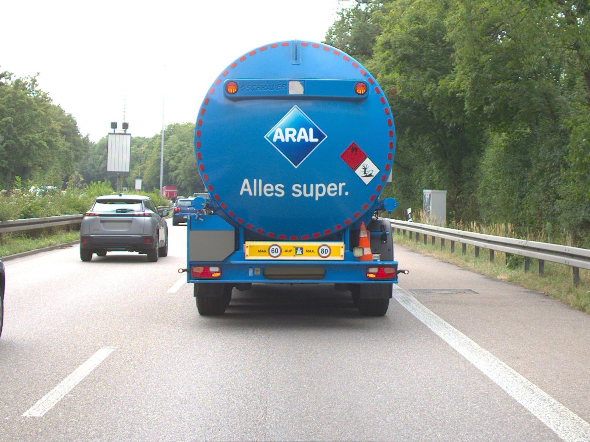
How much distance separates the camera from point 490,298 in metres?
19.4

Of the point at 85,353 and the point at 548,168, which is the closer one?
the point at 85,353

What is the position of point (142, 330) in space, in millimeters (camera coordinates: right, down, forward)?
(-1770, 1261, 14673)

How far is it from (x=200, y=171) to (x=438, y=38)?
28.4 metres

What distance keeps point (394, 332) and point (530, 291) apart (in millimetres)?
6991

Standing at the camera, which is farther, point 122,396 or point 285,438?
point 122,396

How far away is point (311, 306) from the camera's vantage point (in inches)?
711

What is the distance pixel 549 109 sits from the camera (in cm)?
3567

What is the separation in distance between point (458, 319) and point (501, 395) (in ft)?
20.8

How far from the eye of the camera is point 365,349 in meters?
13.1

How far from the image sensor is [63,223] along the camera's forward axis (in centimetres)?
3963

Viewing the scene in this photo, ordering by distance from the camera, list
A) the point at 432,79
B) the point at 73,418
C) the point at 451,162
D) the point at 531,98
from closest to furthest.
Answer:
the point at 73,418 < the point at 531,98 < the point at 432,79 < the point at 451,162

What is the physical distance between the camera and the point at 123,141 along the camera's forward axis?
229ft

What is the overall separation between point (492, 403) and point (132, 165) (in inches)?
2415

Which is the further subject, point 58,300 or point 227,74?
point 58,300

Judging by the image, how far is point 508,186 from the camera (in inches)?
1822

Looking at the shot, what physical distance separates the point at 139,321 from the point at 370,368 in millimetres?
4765

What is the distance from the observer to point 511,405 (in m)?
9.58

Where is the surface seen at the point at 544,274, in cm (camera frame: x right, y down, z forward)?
(474, 101, 2407)

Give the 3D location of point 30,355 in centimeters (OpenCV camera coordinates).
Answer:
(-257, 130, 1227)

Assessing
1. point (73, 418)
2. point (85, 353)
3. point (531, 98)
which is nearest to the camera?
point (73, 418)

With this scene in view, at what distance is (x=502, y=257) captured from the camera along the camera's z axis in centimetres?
2858

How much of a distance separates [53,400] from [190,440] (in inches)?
73.3
